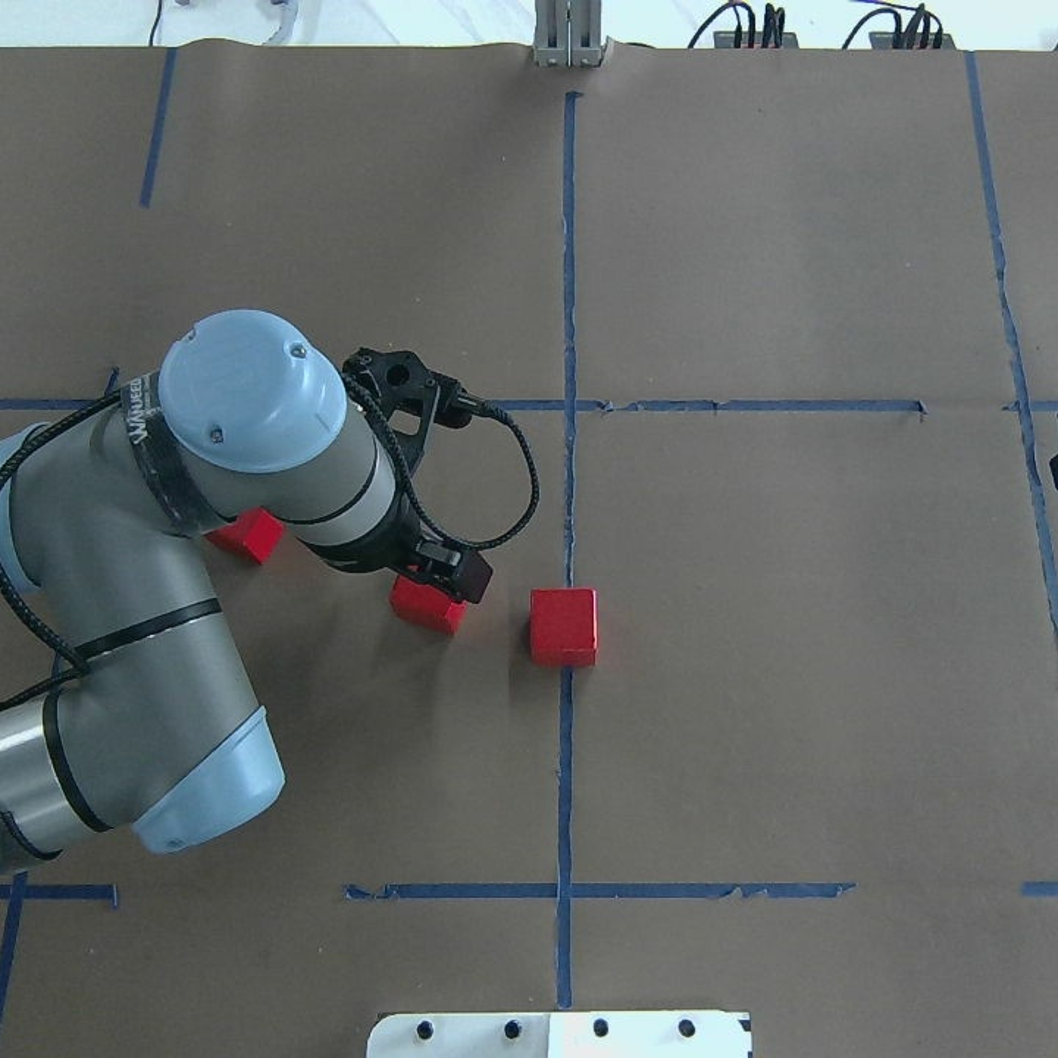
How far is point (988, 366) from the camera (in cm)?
91.3
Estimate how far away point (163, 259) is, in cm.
94.2
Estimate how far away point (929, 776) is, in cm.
78.8
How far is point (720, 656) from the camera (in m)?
0.820
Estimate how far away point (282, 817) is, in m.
0.770
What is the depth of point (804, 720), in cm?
80.0
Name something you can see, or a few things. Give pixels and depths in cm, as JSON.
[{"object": "aluminium frame post", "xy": [566, 33], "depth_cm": 99.0}]
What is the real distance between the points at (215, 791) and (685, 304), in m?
0.610
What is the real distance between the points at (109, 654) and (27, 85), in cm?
80.1
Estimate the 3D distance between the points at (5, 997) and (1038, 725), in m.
0.788
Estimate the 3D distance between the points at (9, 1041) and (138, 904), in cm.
11.5
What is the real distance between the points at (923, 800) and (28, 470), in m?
0.642
